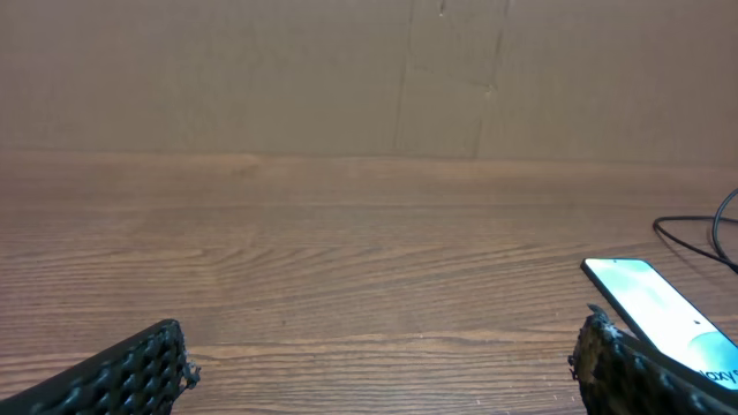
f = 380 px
### How much reach is still needed along the approach axis to get level with the phone located at (662, 317)?
19.1 cm

### Camera view: the phone located at (662, 317) left or right of the gripper?
Right

